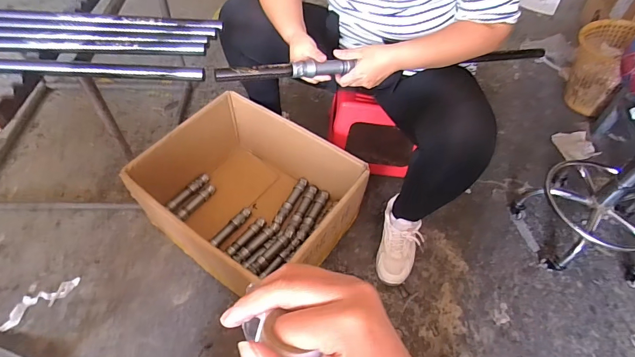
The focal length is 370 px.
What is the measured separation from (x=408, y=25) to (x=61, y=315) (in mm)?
998

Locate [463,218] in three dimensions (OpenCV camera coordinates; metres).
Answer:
(0.416, 0.115, 1.068)

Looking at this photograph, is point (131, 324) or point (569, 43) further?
point (569, 43)

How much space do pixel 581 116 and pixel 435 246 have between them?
0.745m

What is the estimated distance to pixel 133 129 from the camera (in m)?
1.215

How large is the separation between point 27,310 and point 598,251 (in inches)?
56.87

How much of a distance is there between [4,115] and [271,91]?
0.624 metres

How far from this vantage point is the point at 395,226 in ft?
3.019

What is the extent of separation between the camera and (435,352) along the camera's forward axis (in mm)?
873

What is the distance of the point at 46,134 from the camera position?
119.2 cm

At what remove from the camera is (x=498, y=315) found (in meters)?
0.909

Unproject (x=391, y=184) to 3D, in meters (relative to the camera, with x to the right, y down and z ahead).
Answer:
(0.221, 0.017, 1.118)

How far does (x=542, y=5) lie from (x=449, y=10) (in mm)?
1350

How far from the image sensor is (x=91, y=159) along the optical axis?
3.751ft

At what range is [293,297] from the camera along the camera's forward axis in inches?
8.68

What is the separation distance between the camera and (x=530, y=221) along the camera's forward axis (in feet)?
3.450

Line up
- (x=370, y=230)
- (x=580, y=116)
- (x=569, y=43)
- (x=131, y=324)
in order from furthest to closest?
(x=569, y=43) > (x=580, y=116) > (x=370, y=230) > (x=131, y=324)

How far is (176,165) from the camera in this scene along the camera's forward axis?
3.183ft

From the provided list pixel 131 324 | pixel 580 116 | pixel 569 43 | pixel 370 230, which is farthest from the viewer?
pixel 569 43

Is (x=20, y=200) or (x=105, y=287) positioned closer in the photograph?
(x=105, y=287)

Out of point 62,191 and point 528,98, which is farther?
point 528,98

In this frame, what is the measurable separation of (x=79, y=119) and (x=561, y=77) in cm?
169.2

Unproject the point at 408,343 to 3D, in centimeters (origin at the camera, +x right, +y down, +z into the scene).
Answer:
(21.6, 39.1, 88.5)
